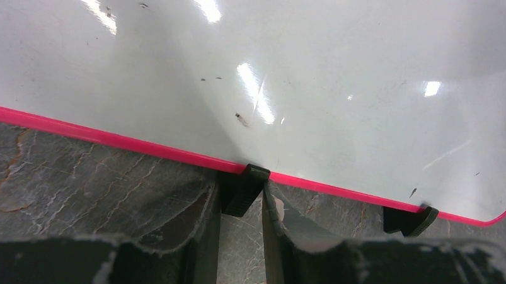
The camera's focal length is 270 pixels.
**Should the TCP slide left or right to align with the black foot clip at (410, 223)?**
Right

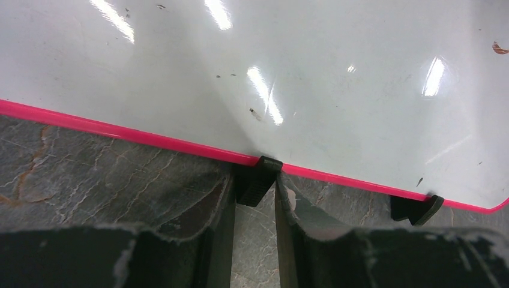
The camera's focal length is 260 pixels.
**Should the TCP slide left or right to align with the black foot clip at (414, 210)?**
Right

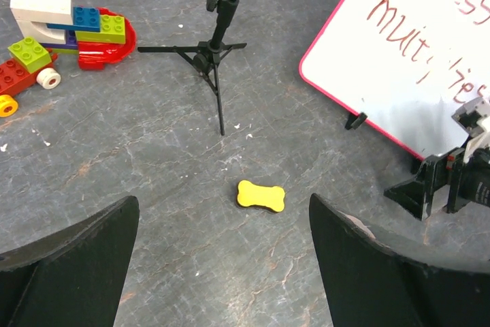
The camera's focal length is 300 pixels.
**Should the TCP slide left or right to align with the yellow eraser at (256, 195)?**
Right

